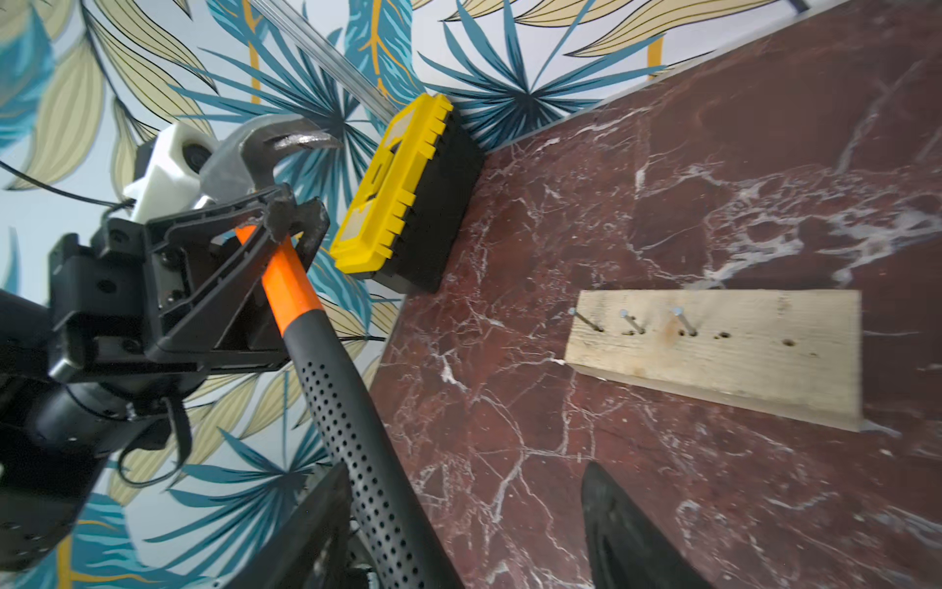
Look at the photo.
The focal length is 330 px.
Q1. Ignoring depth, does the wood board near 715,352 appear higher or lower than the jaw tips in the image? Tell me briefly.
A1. The wood board near 715,352 is higher in the image.

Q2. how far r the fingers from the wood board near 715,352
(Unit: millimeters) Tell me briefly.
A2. 258 mm in a straight line.

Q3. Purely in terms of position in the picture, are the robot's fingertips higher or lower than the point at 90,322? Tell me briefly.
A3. In the picture, the robot's fingertips appear lower than the point at 90,322.

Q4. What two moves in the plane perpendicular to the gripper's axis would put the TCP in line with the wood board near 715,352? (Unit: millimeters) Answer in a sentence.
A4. Move the gripper 197 mm right and 69 mm down.

